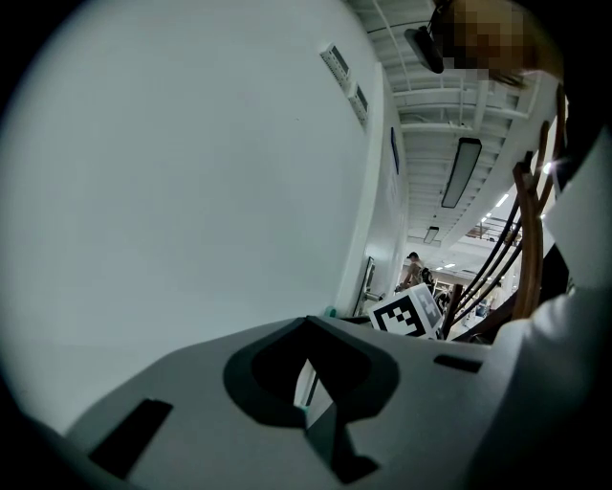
nearer the camera, the surface at x=251, y=190 or the surface at x=415, y=194: the surface at x=251, y=190
depth diff the surface at x=367, y=293 - the surface at x=333, y=234: 218 millimeters
the surface at x=374, y=147 z distance from camera: 329 millimeters
distance from camera to the surface at x=312, y=167: 179 millimeters
